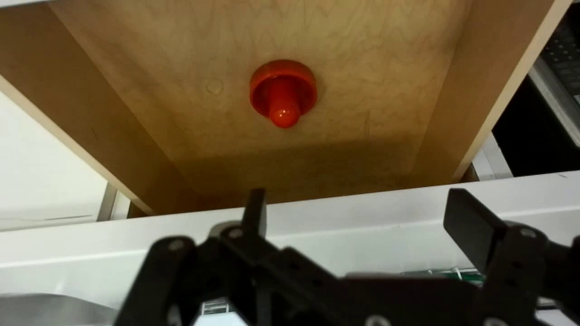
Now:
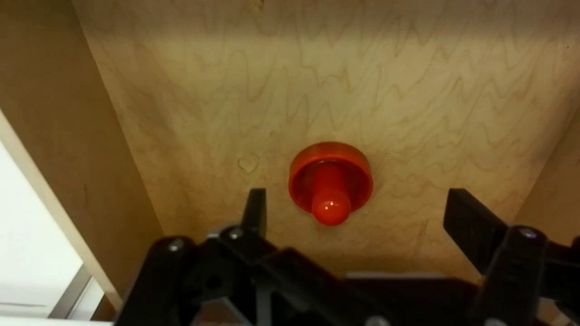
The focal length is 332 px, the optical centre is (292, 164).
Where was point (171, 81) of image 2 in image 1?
[132, 31]
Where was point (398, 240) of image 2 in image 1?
[350, 128]
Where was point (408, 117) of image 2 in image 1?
[335, 31]
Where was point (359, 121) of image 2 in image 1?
[296, 40]
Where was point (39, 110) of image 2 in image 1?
[40, 81]
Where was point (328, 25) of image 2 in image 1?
out of view
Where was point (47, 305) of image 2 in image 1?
[93, 214]
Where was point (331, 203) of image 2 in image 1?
[283, 111]
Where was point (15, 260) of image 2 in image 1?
[56, 188]
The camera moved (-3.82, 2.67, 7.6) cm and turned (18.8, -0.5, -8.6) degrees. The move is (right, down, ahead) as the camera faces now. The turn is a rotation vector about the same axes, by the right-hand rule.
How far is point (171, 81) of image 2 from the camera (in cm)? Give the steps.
In image 1: (132, 31)
Lens distortion: small
With the camera's turn undone = (132, 31) rotated by (-18.8, 0.5, 8.6) degrees = (160, 127)
Disparity in y = 127 - 81 = 46 px
Pixels from centre = 127 - 164 = -37 px
Depth = (focal length × move down - pixels from centre × move ahead) / disparity = (332 × 2.67 - (-37) × 7.6) / 46 = (886.44 - (-281.2)) / 46 = 1167.64 / 46 = 25.4 cm
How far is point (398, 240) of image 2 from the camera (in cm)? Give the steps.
In image 1: (350, 128)
Lens distortion: small
With the camera's turn undone = (350, 128) rotated by (-18.8, 0.5, 8.6) degrees = (351, 248)
Disparity in x = 351 - 398 = -47 px
Pixels from centre = 351 - 292 = 59 px
Depth = (focal length × move right - pixels from centre × move ahead) / disparity = (332 × (-3.82) - 59 × 7.6) / (-47) = (-1268.24 - 448.4) / (-47) = -1716.64 / (-47) = 36.5 cm
